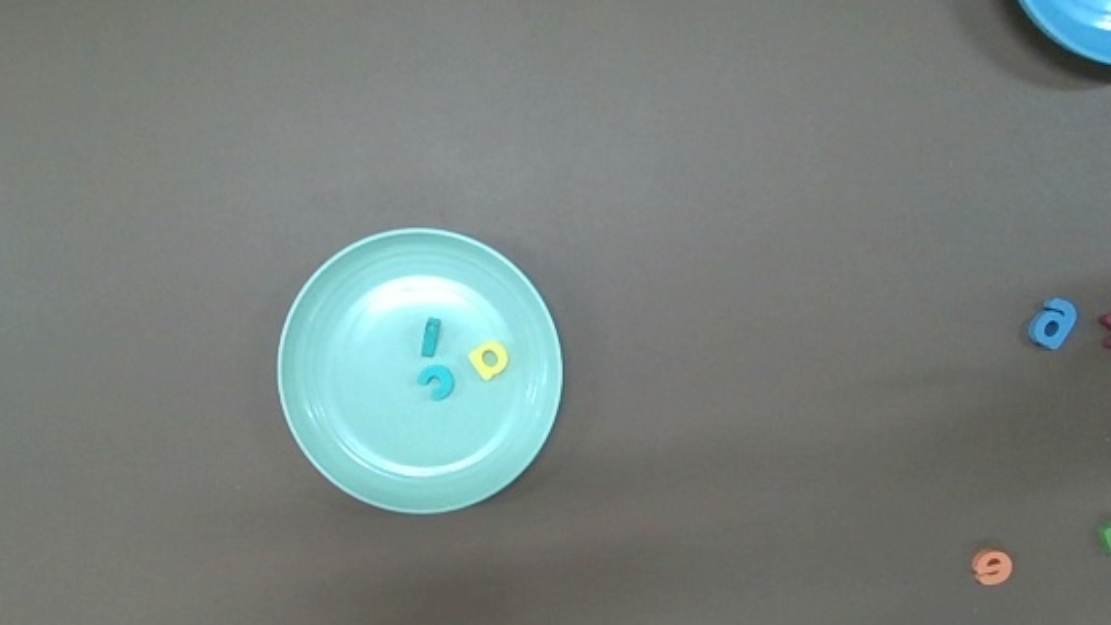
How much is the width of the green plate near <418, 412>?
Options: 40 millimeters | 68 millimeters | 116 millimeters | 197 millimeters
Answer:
197 millimeters
